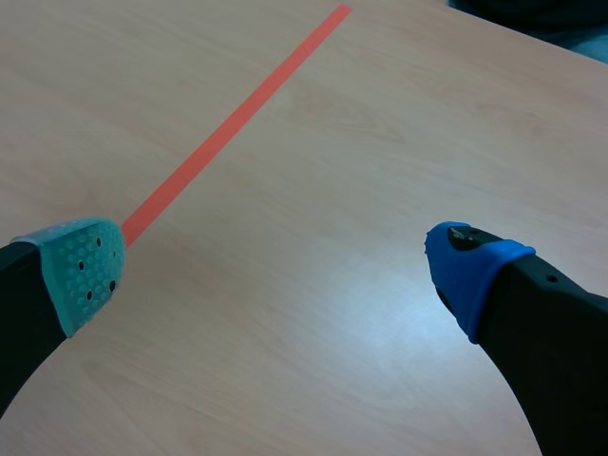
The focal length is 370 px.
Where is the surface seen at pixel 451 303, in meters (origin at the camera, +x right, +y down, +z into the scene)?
(0.038, 0.021, 0.101)

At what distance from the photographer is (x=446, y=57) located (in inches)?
18.99

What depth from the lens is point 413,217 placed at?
14.04 inches

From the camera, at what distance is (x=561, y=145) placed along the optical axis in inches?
16.72

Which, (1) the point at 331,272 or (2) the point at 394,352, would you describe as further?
(1) the point at 331,272

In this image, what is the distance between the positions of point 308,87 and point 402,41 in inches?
6.44

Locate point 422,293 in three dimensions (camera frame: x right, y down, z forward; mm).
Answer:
(97, 58, 321)

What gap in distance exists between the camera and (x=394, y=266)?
330 millimetres

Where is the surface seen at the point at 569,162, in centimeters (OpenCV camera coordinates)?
(29.2, -7.1, 41.2)

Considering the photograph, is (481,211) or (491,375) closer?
(491,375)

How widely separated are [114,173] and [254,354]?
214 millimetres

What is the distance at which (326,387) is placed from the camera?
276 millimetres

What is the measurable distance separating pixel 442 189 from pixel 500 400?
196 mm

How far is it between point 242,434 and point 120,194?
22.9 cm

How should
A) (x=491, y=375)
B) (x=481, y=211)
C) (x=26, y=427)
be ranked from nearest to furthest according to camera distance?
(x=26, y=427), (x=491, y=375), (x=481, y=211)

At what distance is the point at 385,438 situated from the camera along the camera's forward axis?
26.3cm

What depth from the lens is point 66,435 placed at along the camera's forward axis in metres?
0.24

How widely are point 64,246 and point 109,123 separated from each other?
34.4 centimetres

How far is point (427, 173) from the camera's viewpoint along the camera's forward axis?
0.38m

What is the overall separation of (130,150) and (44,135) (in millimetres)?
87

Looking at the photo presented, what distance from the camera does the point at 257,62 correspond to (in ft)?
1.45

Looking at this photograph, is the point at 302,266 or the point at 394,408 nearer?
the point at 394,408

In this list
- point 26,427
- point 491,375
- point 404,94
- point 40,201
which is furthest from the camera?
point 404,94
